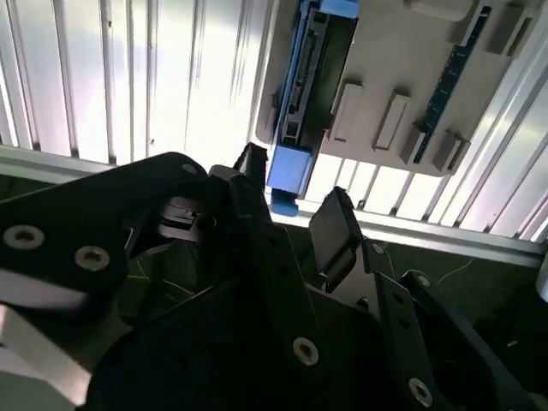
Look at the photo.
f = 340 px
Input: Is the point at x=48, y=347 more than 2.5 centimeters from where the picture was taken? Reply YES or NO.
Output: YES
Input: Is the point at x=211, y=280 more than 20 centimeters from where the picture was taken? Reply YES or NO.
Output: NO
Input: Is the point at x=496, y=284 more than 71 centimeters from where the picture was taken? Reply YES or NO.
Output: YES
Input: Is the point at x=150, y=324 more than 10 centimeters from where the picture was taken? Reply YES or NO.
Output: NO
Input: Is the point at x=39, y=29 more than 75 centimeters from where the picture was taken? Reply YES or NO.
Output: NO
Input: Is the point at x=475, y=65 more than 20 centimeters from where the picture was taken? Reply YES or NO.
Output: YES
